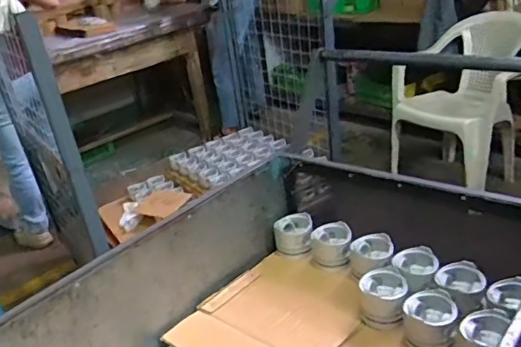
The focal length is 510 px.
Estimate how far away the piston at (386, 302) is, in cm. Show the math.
Endpoints: (383, 268), (383, 329)
Real size: about 13.8 cm
Apparent size = 329 - 268 = 61 px
Depth = focal length * real size / apparent size = 510 * 13.8 / 61 = 115.4 cm
